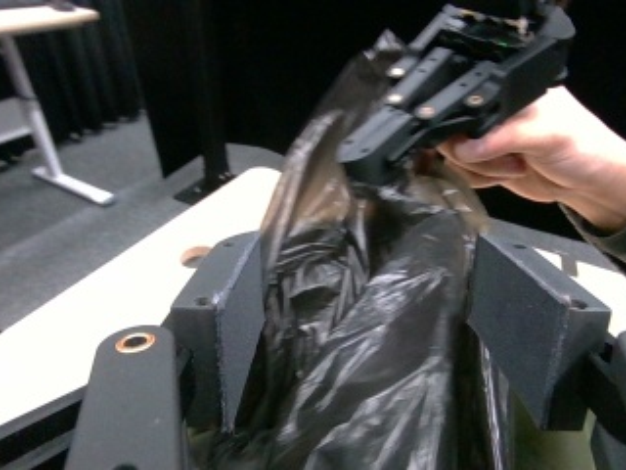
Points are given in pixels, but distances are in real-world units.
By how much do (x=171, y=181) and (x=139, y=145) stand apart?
48.3cm

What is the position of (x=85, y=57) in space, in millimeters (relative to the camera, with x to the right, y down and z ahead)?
(-1200, -935, 2279)

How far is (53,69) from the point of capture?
7.178ft

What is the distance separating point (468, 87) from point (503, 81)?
15 millimetres

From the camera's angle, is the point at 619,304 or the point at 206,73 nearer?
the point at 619,304

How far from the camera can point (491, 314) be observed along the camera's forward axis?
3.62 inches

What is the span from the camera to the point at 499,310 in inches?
3.51

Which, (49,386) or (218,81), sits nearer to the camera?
(49,386)

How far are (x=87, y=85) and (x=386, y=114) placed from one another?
2595 millimetres

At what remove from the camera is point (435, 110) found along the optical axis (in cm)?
18.9

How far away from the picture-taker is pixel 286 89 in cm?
146.7

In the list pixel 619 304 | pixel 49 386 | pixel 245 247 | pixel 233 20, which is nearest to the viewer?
pixel 245 247

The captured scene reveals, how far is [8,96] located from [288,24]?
136.7 centimetres

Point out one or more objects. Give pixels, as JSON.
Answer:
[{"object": "bag", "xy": [376, 333]}]

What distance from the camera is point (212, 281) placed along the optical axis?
0.262ft

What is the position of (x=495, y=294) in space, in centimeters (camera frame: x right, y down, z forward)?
(4.0, 1.3, 9.1)

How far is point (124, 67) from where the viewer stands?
2480 mm

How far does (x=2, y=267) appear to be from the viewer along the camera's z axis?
1549mm
